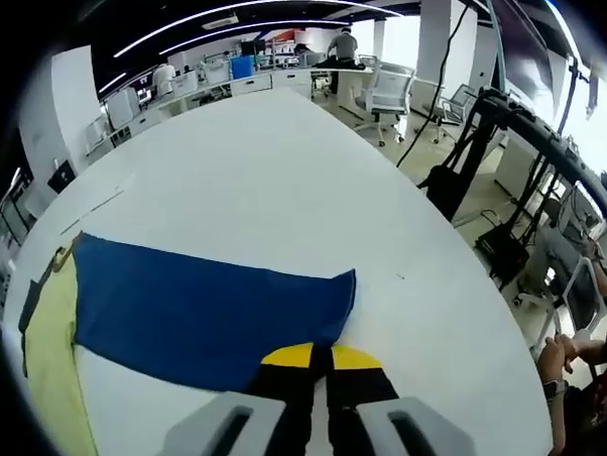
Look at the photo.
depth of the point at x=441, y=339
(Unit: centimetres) around 11.4 centimetres
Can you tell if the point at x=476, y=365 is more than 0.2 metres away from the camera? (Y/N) N
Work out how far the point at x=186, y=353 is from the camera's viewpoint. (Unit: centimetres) around 11.8 centimetres
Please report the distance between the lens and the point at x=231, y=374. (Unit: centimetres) around 10.9 centimetres
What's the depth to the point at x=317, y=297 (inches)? around 5.8 inches
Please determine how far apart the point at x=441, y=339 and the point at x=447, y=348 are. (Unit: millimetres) around 9 millimetres
